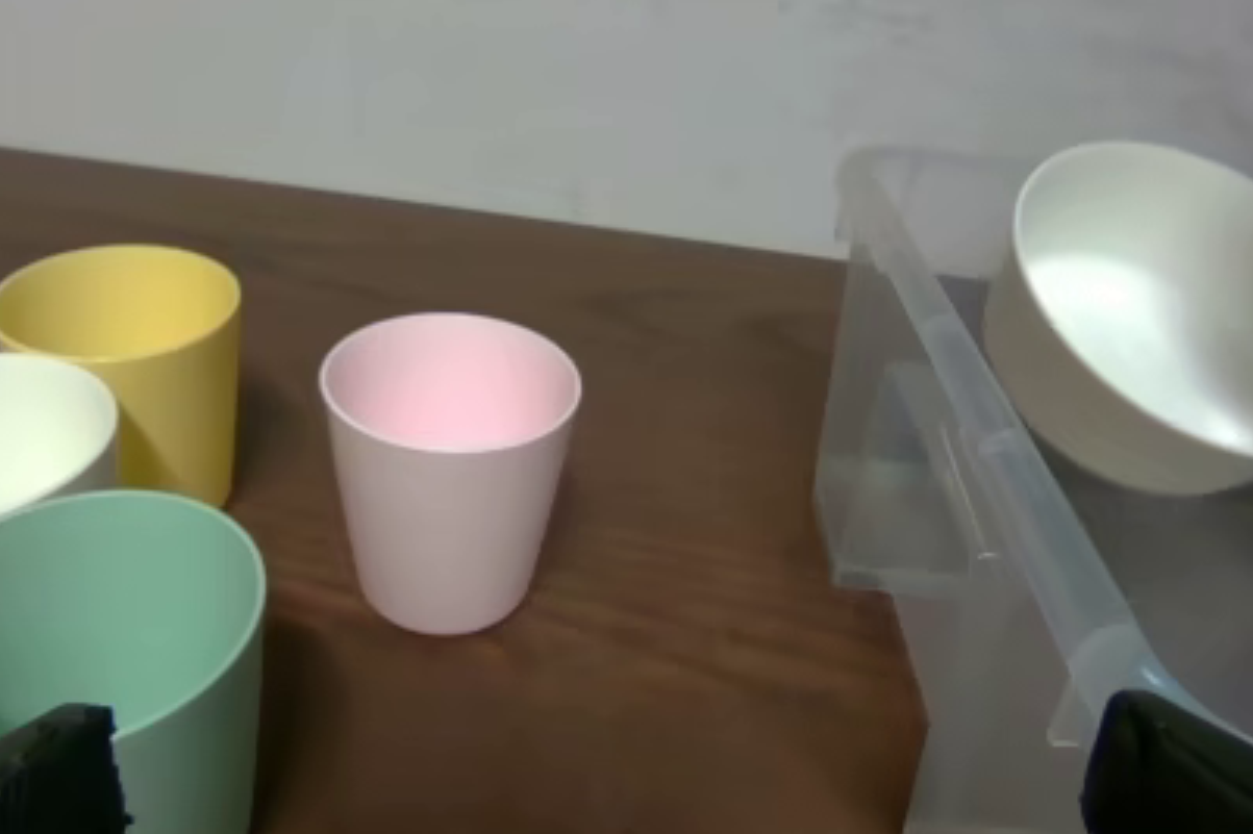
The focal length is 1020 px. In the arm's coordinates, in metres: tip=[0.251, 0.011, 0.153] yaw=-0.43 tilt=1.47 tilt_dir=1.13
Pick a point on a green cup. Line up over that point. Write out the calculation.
Green cup: pixel (95, 604)
Going straight down, the gripper lands: below the image
Offset right in the image ≈ -0.109 m
Offset up in the image ≈ 0.124 m
Image right, in the arm's axes = (cos(yaw), sin(yaw)) = (cos(-0.43), sin(-0.43)) = (0.909, -0.417)
Image up, in the arm's axes = (-sin(yaw), cos(yaw)) = (0.417, 0.909)
Move = offset right × image right + offset up × image up = -0.109 × (0.909, -0.417) + 0.124 × (0.417, 0.909) = (-0.047, 0.158) m
Goal = tip + move = (0.251, 0.011) + (-0.047, 0.158) = (0.204, 0.169) m
Distance to move = √((-0.047)² + 0.158²) = 0.165 m
Lined up before moving (within 0.02 m)? 0.165 ≥ 0.02, so no
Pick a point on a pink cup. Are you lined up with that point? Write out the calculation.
Pink cup: pixel (448, 388)
Going straight down, the gripper lands: below the image
Offset right in the image ≈ -0.033 m
Offset up in the image ≈ 0.228 m
Image right, in the arm's axes = (cos(yaw), sin(yaw)) = (cos(-0.43), sin(-0.43)) = (0.909, -0.417)
Image up, in the arm's axes = (-sin(yaw), cos(yaw)) = (0.417, 0.909)
Move = offset right × image right + offset up × image up = -0.033 × (0.909, -0.417) + 0.228 × (0.417, 0.909) = (0.065, 0.221) m
Goal = tip + move = (0.251, 0.011) + (0.065, 0.221) = (0.316, 0.232) m
Distance to move = √(0.065² + 0.221²) = 0.230 m
Lined up (within 0.02 m)? 0.230 ≥ 0.02, so no
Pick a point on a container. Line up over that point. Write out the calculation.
Container: pixel (1082, 591)
Going straight down, the gripper lands: below the image
Offset right in the image ≈ 0.088 m
Offset up in the image ≈ 0.062 m
Image right, in the arm's axes = (cos(yaw), sin(yaw)) = (cos(-0.43), sin(-0.43)) = (0.909, -0.417)
Image up, in the arm's axes = (-sin(yaw), cos(yaw)) = (0.417, 0.909)
Move = offset right × image right + offset up × image up = 0.088 × (0.909, -0.417) + 0.062 × (0.417, 0.909) = (0.106, 0.020) m
Goal = tip + move = (0.251, 0.011) + (0.106, 0.020) = (0.357, 0.031) m
Distance to move = √(0.106² + 0.020²) = 0.108 m
Lined up before moving (within 0.02 m)? 0.108 ≥ 0.02, so no
